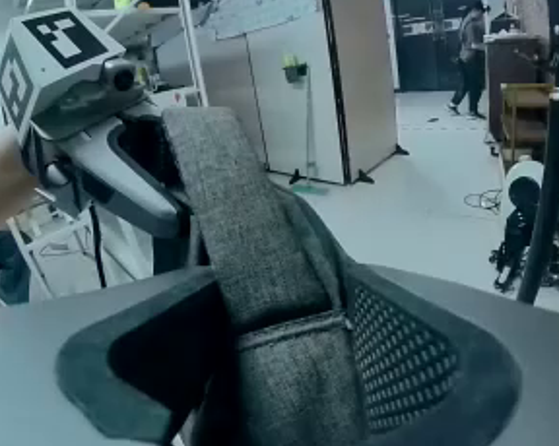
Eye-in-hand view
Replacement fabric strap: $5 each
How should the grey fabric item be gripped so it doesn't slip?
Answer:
Firmly, across its flat sides
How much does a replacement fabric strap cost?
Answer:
$5 each
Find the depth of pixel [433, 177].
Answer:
225 cm
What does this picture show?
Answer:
A gripper's-eye view of a grey fabric item held between the dark jaws, with another device bearing black and white markers at the upper left and a person in the background of a workshop-like room.
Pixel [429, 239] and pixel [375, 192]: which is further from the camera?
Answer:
pixel [375, 192]
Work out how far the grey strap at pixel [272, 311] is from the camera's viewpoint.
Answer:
12 cm
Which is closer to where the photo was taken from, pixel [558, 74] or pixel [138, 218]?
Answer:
pixel [138, 218]
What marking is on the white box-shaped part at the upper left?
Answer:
Black and white square marker patterns
